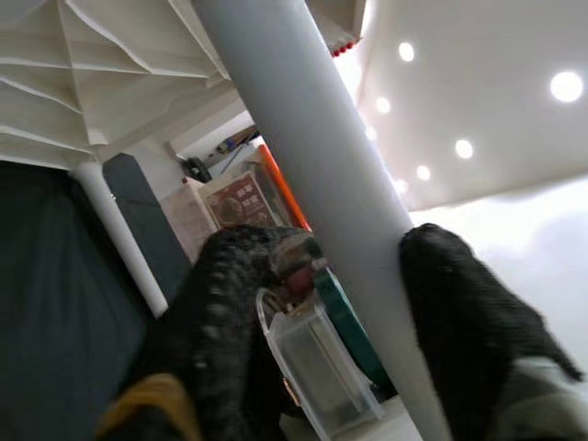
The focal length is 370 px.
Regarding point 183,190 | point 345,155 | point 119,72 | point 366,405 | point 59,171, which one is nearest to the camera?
point 345,155

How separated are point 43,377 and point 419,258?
1.488ft

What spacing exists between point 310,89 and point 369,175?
0.090ft

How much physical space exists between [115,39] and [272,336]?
671 mm

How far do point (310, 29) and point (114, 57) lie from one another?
352mm

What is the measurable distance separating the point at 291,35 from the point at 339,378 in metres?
0.839

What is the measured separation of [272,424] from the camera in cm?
83.4

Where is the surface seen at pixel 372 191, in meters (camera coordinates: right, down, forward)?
(0.021, -0.007, 0.100)

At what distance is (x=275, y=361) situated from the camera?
829mm

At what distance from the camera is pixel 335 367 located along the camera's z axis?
32.41 inches

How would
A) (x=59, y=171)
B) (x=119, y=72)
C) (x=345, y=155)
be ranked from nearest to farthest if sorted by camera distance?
(x=345, y=155) → (x=119, y=72) → (x=59, y=171)

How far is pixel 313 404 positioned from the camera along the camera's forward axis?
2.706 ft

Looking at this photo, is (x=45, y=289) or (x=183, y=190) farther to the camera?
(x=183, y=190)

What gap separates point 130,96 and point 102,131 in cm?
8.8

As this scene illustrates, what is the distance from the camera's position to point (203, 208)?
1.236 metres

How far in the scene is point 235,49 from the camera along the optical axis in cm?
9.8

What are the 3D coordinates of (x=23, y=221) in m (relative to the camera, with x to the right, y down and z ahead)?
(-0.346, 0.007, 0.473)

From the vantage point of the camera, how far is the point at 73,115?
0.443 meters

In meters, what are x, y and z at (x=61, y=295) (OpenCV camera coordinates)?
(-0.295, 0.100, 0.468)

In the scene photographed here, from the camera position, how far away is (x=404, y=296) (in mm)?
100

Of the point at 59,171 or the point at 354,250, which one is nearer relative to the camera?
the point at 354,250

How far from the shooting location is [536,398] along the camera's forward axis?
0.189 feet
